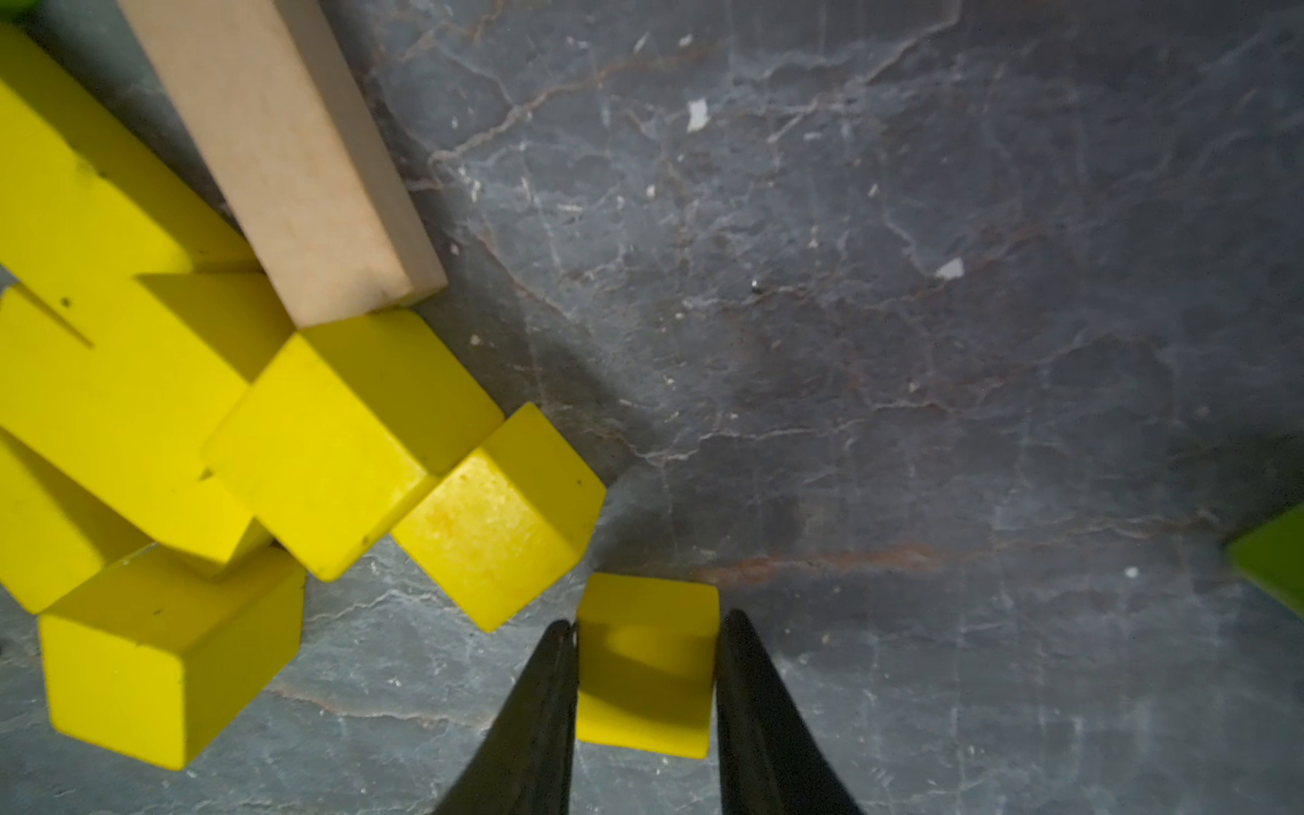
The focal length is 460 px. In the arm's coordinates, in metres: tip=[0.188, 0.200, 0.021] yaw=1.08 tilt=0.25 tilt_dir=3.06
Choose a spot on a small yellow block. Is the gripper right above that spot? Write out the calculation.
Small yellow block: at (646, 664)
Where the gripper would land: (643, 654)
Error right in the image ≈ 0.001 m
Error up in the image ≈ 0.000 m
Image right, in the arm's axes = (cos(yaw), sin(yaw)) = (cos(1.08), sin(1.08)) = (0.471, 0.882)
Image up, in the arm's axes = (-sin(yaw), cos(yaw)) = (-0.882, 0.471)
Move = error right * image right + error up * image up = 0.001 * (0.471, 0.882) + 0.000 * (-0.882, 0.471) = (0.000, 0.001) m
Target = tip + move = (0.188, 0.200) + (0.000, 0.001) = (0.188, 0.201) m
Length of the move = sqrt(0.000^2 + 0.001^2) = 0.001 m
Lined up (within 0.02 m)? 0.001 < 0.02, so yes
